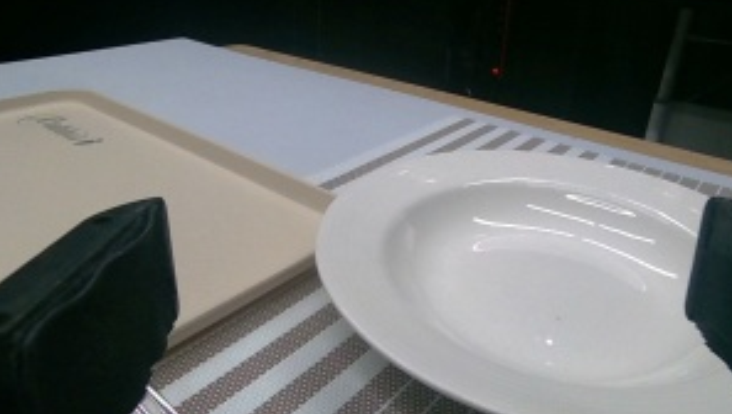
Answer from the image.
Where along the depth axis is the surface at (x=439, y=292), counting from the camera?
roughly 9.6 inches
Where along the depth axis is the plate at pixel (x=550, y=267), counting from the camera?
roughly 10.4 inches
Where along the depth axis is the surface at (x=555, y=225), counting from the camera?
roughly 11.3 inches
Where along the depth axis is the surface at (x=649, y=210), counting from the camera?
roughly 10.6 inches
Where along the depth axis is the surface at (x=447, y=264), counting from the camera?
roughly 10.4 inches
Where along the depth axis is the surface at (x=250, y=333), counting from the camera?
roughly 9.1 inches
